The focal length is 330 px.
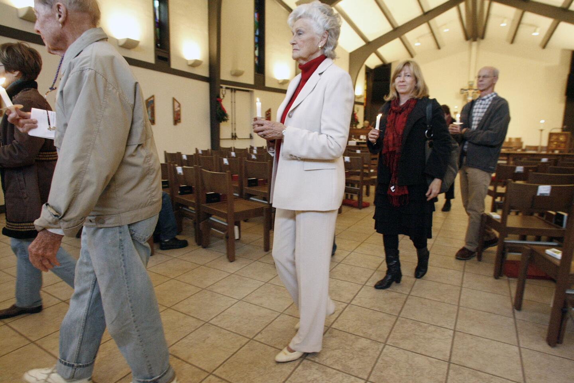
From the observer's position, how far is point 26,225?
5.75 ft

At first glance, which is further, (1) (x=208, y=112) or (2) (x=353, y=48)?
(2) (x=353, y=48)

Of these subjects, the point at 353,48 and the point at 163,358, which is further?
the point at 353,48

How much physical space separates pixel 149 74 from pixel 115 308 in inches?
281

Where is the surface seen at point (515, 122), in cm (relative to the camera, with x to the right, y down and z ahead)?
(943, -284, 1379)

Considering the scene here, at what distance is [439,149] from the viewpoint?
2123 mm

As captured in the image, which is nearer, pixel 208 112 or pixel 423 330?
pixel 423 330

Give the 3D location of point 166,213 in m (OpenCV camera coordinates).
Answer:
(-1.15, 0.21, 3.18)

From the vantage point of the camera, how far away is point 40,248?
3.67 feet

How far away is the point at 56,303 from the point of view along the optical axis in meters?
2.16

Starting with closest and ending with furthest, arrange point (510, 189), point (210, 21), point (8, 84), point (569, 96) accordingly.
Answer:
1. point (8, 84)
2. point (510, 189)
3. point (210, 21)
4. point (569, 96)

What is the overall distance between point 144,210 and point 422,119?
175 centimetres

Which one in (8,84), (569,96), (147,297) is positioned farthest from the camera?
(569,96)

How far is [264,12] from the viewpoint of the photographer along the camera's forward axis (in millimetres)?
10102

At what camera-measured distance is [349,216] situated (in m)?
4.54

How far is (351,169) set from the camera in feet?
15.7

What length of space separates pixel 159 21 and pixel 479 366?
8.59 meters

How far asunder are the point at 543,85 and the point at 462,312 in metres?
15.0

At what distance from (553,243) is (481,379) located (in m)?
1.60

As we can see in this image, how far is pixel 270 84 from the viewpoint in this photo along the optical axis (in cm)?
1075

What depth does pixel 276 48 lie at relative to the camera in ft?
35.2

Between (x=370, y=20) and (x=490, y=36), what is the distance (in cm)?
594

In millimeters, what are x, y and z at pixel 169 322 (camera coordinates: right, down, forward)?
(-685, 764, 1941)
